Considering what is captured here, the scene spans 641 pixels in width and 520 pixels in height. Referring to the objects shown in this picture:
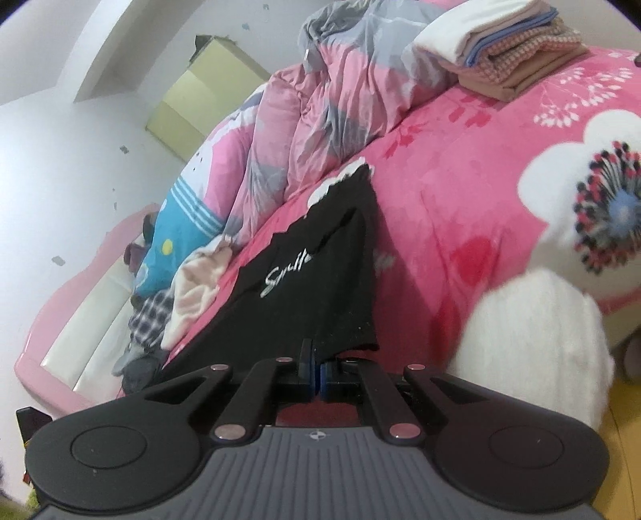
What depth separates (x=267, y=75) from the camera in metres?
2.034

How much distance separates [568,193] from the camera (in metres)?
0.187

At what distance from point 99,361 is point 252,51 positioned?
259.8 centimetres

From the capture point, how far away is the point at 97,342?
3.520ft

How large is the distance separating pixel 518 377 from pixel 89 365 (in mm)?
1443

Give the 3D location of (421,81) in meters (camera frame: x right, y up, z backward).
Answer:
(0.242, 0.460, -0.572)

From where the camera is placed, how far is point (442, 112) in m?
0.514

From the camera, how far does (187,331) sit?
2.785 ft

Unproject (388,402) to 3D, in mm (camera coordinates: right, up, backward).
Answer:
(17, -32, -69)

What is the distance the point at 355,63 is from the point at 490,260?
69.1 centimetres

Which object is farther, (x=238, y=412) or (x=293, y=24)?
(x=293, y=24)

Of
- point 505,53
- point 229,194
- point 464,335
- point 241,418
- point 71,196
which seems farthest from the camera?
point 71,196

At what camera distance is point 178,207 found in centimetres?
100.7

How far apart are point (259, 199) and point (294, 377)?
0.877 m

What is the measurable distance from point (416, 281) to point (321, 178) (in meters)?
0.602

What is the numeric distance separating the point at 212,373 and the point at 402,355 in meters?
0.211

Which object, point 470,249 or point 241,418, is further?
point 470,249

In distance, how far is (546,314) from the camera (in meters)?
0.175

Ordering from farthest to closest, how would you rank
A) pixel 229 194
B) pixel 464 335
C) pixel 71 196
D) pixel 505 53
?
1. pixel 71 196
2. pixel 229 194
3. pixel 505 53
4. pixel 464 335

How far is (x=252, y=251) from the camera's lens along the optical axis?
87.6cm

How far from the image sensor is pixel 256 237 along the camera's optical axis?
3.022 ft

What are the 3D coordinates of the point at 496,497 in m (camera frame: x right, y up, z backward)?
(0.030, -0.038, -0.033)
